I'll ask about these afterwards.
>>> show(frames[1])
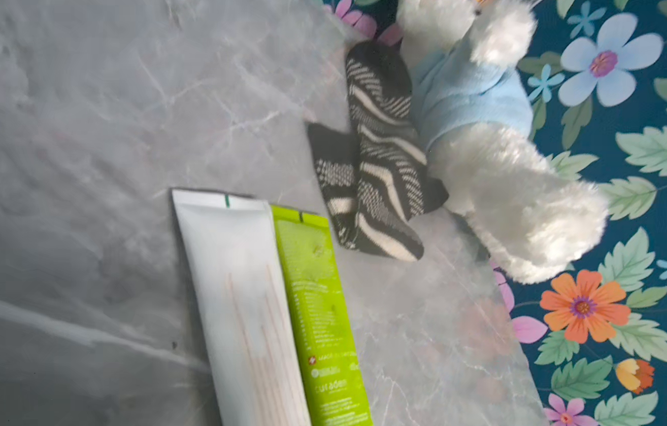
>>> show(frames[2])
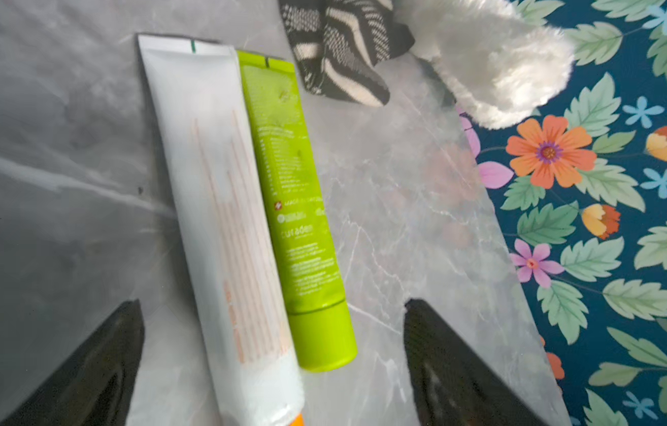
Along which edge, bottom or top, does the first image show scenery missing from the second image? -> Top.
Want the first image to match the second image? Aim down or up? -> Down.
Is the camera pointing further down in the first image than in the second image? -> No.
